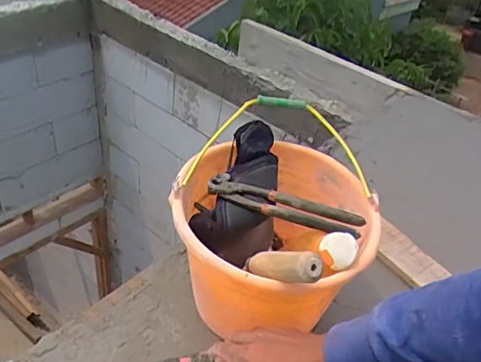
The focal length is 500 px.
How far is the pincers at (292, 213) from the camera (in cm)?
70.3
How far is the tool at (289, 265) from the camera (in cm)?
60.0
